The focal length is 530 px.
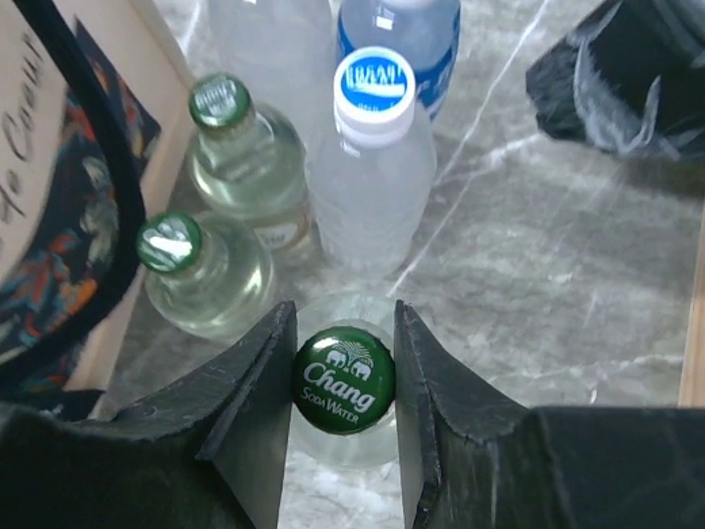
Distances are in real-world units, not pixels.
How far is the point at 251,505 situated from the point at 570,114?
0.230 metres

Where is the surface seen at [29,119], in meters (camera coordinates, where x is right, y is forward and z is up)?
(-0.131, 0.215, 0.059)

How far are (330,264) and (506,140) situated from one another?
6.61 inches

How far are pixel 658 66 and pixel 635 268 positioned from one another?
224 millimetres

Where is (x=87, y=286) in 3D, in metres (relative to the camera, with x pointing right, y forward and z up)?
(-0.156, 0.314, -0.013)

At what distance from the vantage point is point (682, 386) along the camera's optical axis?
36.3 centimetres

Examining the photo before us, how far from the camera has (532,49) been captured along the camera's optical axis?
42.5cm

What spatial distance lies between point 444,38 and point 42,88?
0.178 metres

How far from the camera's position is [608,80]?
0.213 m

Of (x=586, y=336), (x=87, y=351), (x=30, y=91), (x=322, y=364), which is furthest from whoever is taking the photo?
(x=586, y=336)

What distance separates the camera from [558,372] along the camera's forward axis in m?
0.369

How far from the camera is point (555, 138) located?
263 mm

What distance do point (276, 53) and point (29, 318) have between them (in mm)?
180

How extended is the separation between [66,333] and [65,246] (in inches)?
1.95

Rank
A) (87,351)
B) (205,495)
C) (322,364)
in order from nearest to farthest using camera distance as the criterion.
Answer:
(205,495) < (322,364) < (87,351)

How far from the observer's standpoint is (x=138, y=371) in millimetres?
371

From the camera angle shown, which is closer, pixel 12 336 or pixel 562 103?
pixel 562 103

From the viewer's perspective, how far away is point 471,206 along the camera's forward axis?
39.6 centimetres

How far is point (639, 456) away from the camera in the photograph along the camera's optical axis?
32mm

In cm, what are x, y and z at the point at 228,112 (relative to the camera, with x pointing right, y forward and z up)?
(-5.4, 23.1, 6.6)

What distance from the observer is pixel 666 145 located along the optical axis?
0.227 meters

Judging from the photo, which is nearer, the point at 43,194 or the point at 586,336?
the point at 43,194

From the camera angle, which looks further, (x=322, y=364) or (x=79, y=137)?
(x=79, y=137)
